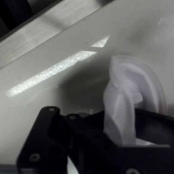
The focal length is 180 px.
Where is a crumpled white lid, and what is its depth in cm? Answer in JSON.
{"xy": [123, 89], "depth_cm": 13.9}
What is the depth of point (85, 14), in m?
0.118
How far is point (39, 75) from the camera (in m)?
0.143
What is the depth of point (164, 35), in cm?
11.7
